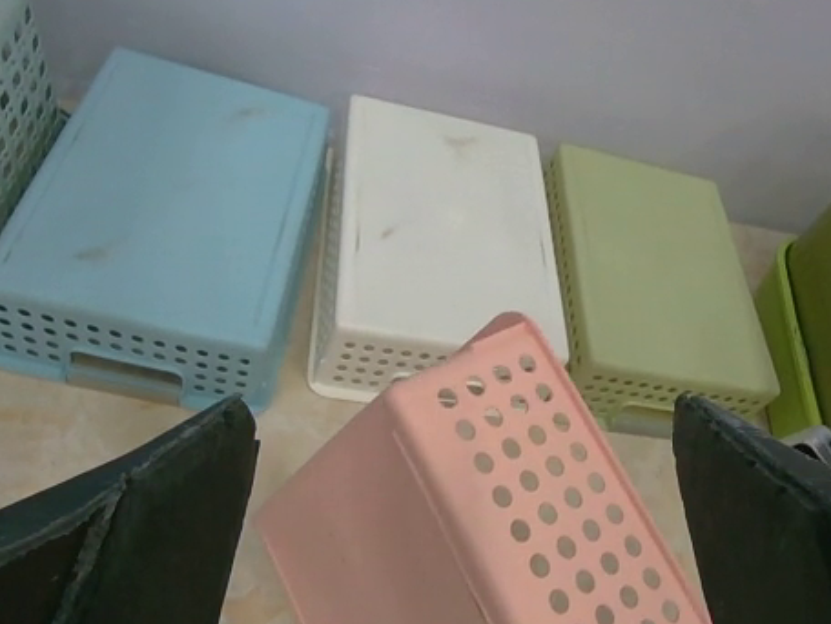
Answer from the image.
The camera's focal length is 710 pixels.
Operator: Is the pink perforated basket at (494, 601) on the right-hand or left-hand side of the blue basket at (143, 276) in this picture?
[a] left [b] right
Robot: b
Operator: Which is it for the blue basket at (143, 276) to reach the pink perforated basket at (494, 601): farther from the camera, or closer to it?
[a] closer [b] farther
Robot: a
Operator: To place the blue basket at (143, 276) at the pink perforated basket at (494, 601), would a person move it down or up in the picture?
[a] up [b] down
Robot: b
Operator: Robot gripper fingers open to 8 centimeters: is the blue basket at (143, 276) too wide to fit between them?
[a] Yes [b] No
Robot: a
